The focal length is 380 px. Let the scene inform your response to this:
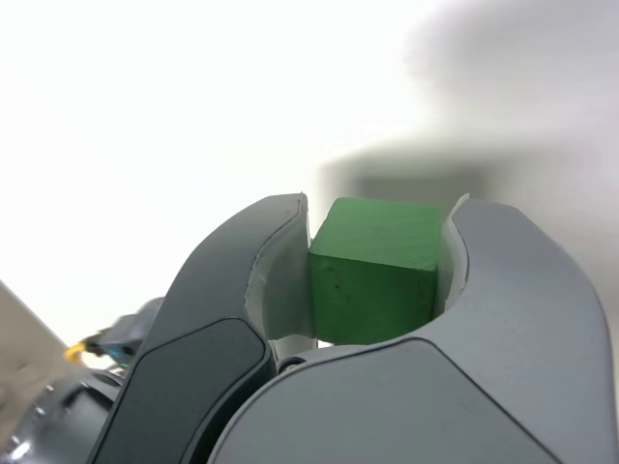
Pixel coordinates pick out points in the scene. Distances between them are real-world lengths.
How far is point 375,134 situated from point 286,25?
0.199 ft

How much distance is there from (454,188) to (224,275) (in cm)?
13.3

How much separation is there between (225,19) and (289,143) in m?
0.061

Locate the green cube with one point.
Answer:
(378, 269)

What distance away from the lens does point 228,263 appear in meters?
0.088

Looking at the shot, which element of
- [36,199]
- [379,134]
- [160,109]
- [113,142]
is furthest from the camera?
[36,199]

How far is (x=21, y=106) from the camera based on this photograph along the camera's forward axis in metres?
0.222

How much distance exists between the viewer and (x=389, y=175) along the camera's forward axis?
0.603 ft

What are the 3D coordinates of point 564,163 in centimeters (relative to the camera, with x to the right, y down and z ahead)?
(11.0, -2.9, 15.9)

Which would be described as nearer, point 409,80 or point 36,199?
point 409,80

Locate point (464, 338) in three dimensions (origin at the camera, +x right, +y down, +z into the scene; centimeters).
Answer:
(2.6, 1.7, 6.1)

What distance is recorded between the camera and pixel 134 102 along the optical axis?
0.200 meters

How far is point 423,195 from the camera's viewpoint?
0.185 metres

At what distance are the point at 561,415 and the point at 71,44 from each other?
24.1 cm

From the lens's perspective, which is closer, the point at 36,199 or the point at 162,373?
the point at 162,373

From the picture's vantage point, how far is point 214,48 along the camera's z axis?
17.2cm

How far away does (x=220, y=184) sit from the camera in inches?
8.42

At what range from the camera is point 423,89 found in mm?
159
